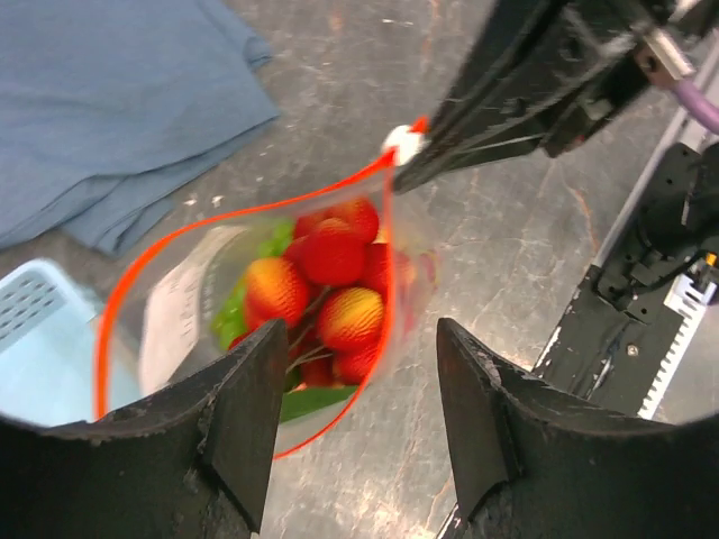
| gripper advance to level with the orange-yellow toy peach at (351, 319) (mm) | 52 |
| fingertips → the light blue basket at (48, 314) (mm) | 371 |
| the blue cloth at (128, 96) along-axis offset from fingertips (mm) | 310 |
| lateral correction for the blue cloth at (128, 96) | left |
| side offset from the gripper to the orange-yellow toy peach at (351, 319) (mm; positive means right) | -6 |
